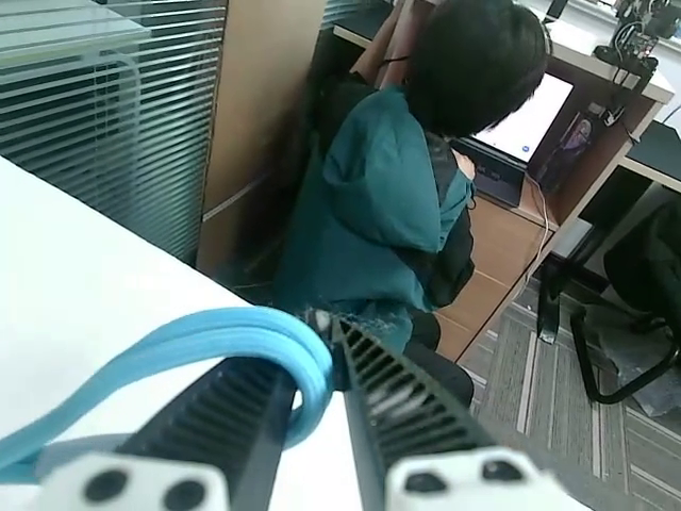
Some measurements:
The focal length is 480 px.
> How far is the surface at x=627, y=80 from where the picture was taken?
1.117 m.
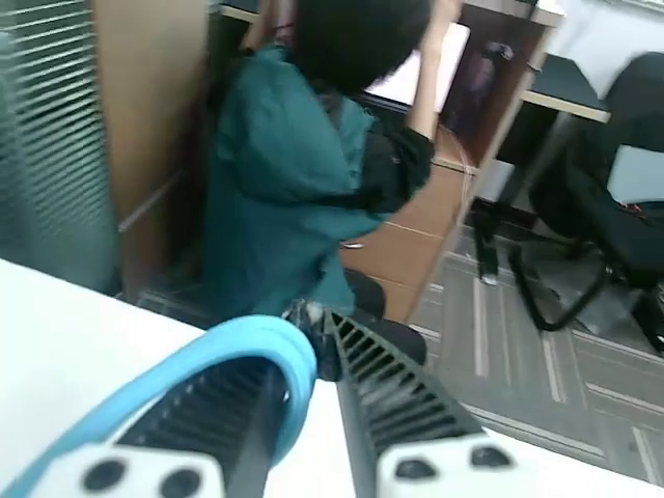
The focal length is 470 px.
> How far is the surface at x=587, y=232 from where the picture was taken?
1.689 m.
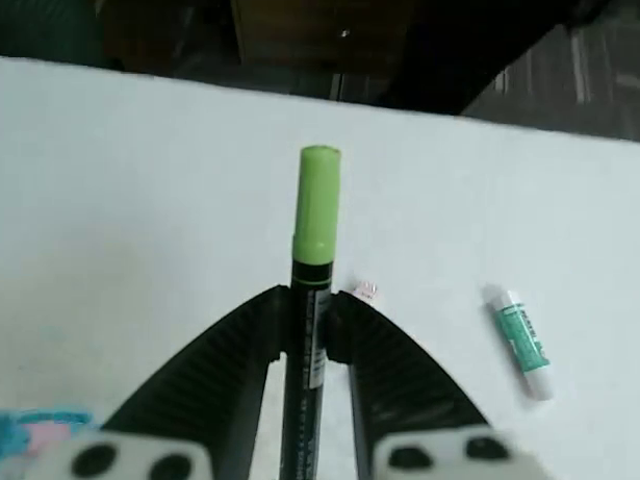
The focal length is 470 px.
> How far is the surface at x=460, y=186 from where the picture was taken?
0.415 m.
